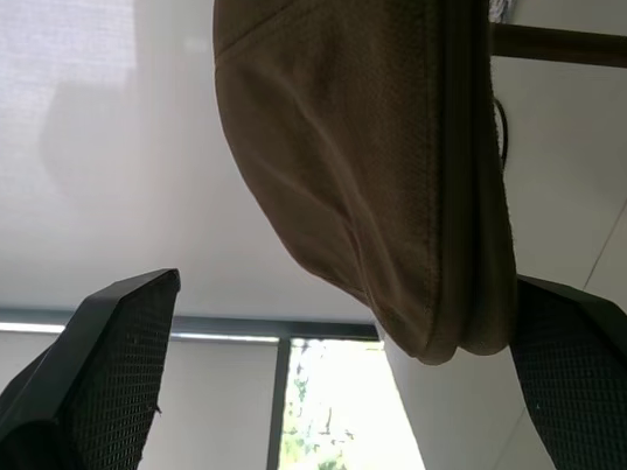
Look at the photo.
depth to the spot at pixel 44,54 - 0.69 m
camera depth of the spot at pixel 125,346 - 0.07 m
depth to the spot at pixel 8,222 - 0.85 m
